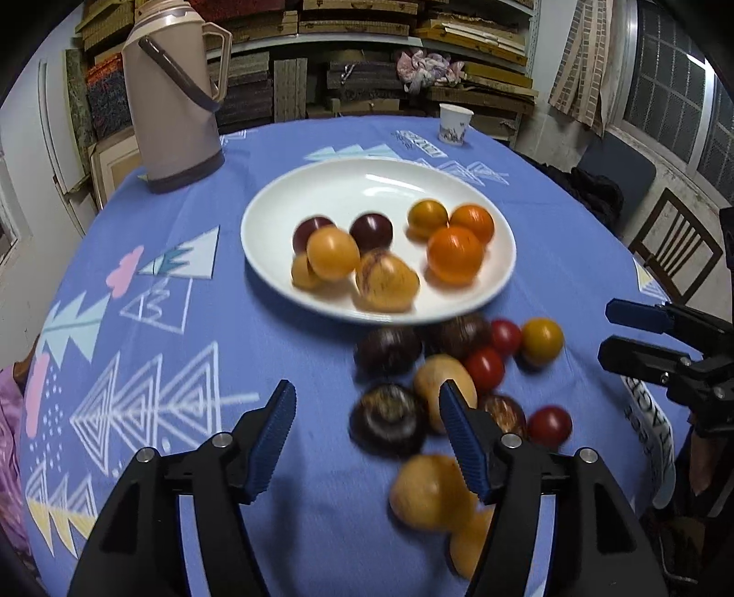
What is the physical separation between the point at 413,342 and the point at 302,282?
0.095m

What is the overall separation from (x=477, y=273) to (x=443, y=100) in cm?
138.9

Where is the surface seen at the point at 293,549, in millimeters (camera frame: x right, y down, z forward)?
(-42, 131, 111)

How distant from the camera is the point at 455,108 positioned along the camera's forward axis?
45.9 cm

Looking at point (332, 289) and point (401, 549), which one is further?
point (332, 289)

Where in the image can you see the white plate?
[275, 271]

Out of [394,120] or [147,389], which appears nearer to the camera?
[147,389]

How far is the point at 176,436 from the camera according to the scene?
0.145m

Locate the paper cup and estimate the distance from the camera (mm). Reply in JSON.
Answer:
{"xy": [453, 124], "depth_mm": 469}

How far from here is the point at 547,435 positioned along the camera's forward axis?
137 mm

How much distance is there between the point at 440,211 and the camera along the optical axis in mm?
246

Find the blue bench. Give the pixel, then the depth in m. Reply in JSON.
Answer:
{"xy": [184, 322], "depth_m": 0.203}

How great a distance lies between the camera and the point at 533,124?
1.257 meters

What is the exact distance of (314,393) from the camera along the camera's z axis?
175 millimetres

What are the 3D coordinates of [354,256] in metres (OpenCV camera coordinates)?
(-0.010, -0.039, 0.192)

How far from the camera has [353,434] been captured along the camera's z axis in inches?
6.25

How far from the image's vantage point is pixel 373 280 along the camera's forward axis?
18.0 cm

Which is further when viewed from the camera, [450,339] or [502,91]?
[502,91]

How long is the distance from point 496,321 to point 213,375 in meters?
0.206

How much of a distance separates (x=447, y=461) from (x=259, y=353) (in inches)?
5.60

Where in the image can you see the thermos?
(172, 101)
